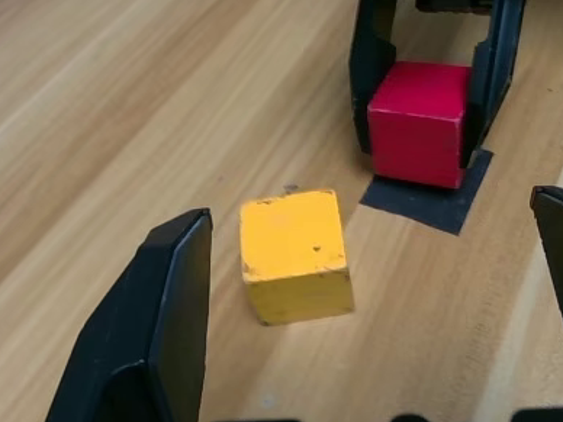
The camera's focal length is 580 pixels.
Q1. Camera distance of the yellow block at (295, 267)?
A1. Roughly 21.8 cm.

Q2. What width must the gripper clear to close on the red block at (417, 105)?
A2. Roughly 3.9 cm.

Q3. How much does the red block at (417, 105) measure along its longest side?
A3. Roughly 5.5 cm.

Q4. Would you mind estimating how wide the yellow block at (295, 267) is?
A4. Roughly 4.0 cm.

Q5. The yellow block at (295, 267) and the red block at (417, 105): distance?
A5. Roughly 8.7 cm.

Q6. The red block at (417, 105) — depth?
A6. Roughly 24.4 cm.

